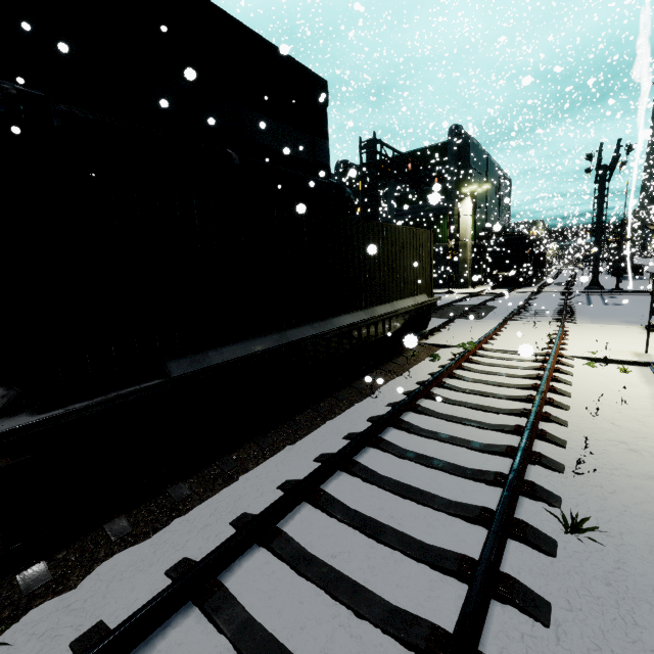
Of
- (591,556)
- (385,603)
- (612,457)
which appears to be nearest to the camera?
(385,603)

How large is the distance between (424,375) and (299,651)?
6741mm

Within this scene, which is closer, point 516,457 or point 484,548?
point 484,548

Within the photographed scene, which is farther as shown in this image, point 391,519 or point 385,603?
point 391,519

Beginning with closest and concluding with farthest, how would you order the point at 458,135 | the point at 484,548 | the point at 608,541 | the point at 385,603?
the point at 385,603 < the point at 484,548 < the point at 608,541 < the point at 458,135

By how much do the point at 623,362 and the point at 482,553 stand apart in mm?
8747

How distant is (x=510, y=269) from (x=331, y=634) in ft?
114

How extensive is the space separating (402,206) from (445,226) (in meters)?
5.52

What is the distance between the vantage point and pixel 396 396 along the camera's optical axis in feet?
23.6

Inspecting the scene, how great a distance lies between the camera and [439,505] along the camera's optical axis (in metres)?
3.86

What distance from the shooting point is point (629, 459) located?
4.72 meters

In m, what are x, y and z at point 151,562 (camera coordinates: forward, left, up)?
(3.44, 1.84, -2.47)

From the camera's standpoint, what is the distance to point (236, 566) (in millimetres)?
3227

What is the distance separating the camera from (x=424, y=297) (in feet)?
40.0

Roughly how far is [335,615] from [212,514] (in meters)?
2.01

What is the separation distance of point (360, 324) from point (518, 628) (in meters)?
6.46

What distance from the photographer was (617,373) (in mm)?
8109

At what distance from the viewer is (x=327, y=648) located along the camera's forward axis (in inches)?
98.9

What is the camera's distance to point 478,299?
82.3ft

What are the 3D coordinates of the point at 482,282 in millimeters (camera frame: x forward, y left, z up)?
(39750, -18943, 5404)

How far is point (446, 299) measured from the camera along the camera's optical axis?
90.6ft

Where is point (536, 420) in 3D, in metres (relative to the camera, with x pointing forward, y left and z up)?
(5.55, -3.56, -1.59)

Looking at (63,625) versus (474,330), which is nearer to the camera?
(63,625)
